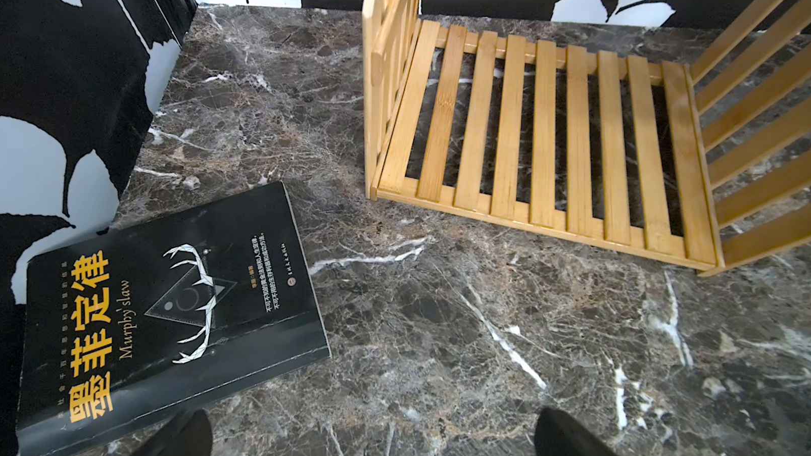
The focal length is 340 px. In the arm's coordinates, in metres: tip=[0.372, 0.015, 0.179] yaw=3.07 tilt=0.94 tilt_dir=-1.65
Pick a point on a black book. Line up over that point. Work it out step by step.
Black book: pixel (168, 315)
Spot straight below the gripper: (368, 419)
Error right in the image ≈ -0.151 m
Error up in the image ≈ 0.065 m
Image right, in the arm's axes = (cos(yaw), sin(yaw)) = (cos(3.07), sin(3.07)) = (-0.997, 0.072)
Image up, in the arm's axes = (-sin(yaw), cos(yaw)) = (-0.072, -0.997)
Move = error right * image right + error up * image up = -0.151 * (-0.997, 0.072) + 0.065 * (-0.072, -0.997) = (0.146, -0.076) m
Goal = tip + move = (0.372, 0.015) + (0.146, -0.076) = (0.518, -0.061) m
Distance to move = sqrt(0.146^2 + (-0.076)^2) = 0.165 m
Lined up before moving (within 0.02 m)? 0.165 >= 0.02, so no
